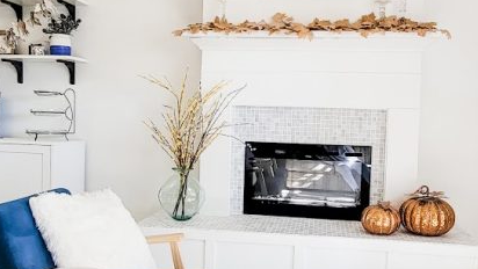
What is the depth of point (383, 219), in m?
3.395
